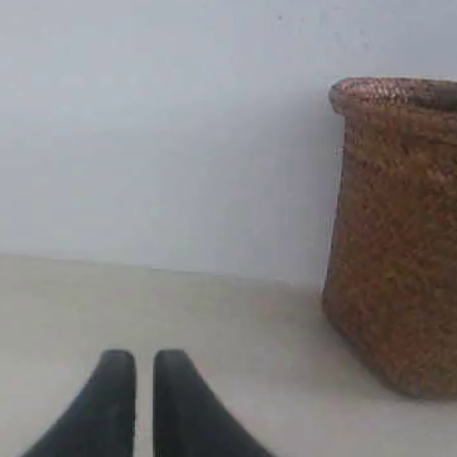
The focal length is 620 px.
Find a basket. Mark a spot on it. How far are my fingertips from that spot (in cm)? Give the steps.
Where the fingertips would meet: at (159, 415), depth ≈ 12.0 cm
Basket: at (443, 234), depth ≈ 44.5 cm
Ahead = object depth − fingertip depth = 44.5 − 12.0 = 32.5 cm
Right of the fingertips ≈ 20.7 cm
Down from the fingertips ≈ -4.3 cm
Distance = √(ahead² + right² + down²) = √(32.5² + 20.7² + (-4.3)²) = 38.8 cm
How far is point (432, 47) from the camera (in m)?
0.570
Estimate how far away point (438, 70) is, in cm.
57.8
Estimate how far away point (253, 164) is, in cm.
62.5
